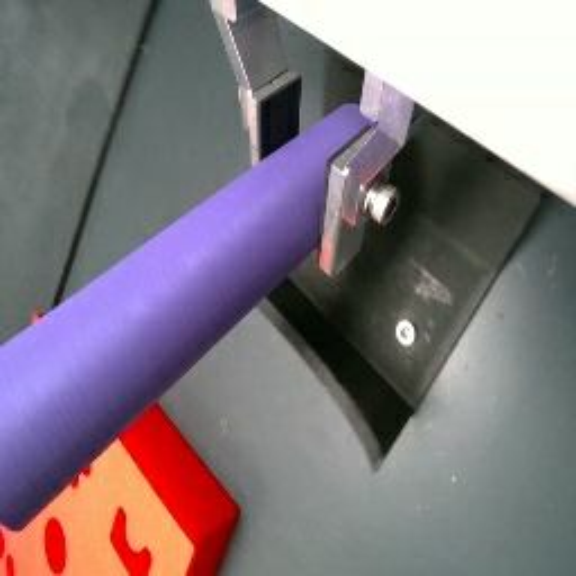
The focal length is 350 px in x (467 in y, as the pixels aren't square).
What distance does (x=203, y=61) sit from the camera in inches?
11.42

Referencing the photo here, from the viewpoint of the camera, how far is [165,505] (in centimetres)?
23.6

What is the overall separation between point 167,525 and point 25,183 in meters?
0.285

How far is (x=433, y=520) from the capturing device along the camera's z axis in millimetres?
198

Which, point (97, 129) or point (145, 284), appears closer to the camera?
point (145, 284)

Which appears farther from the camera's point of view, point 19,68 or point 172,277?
point 19,68

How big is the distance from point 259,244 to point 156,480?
18.0cm

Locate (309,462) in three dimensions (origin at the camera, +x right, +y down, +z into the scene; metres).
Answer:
(0.019, 0.087, 0.237)

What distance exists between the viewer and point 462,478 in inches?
7.52

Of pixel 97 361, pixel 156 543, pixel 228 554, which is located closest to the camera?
pixel 97 361

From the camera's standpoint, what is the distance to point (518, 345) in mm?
179

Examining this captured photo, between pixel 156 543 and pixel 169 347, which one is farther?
pixel 156 543

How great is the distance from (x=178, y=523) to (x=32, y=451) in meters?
0.158

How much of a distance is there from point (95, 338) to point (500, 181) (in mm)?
167

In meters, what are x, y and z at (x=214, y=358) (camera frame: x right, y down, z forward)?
(-0.052, 0.041, 0.279)

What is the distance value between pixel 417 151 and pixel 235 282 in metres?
0.113

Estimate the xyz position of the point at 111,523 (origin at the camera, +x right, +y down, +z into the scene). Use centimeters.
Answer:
(-12.8, 13.1, 26.2)

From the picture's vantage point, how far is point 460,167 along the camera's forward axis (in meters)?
0.166

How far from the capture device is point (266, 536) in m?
0.253

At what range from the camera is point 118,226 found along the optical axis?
13.47 inches

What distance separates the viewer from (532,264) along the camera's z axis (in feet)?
0.581

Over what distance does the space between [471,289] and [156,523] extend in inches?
8.93

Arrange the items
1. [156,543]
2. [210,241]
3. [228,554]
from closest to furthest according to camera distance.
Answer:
[210,241] < [156,543] < [228,554]
